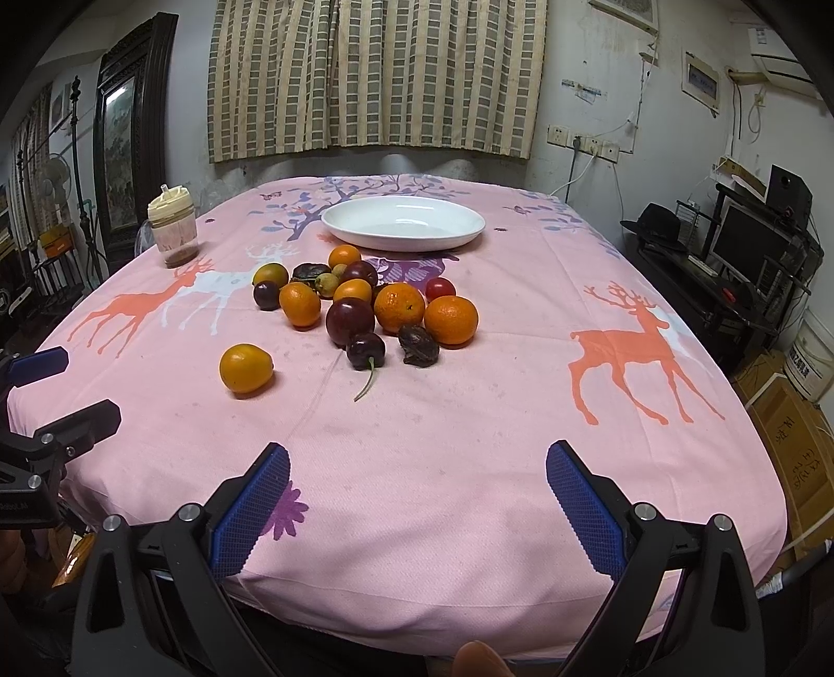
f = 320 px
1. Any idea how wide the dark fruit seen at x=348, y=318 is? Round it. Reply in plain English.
In reality, the dark fruit seen at x=348, y=318 is 4 centimeters wide.
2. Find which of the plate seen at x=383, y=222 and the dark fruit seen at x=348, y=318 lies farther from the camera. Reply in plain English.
Comparing the plate seen at x=383, y=222 with the dark fruit seen at x=348, y=318, the object at greater depth is the plate.
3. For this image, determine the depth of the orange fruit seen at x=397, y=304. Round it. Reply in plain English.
The range from the camera to the orange fruit seen at x=397, y=304 is 26 centimeters.
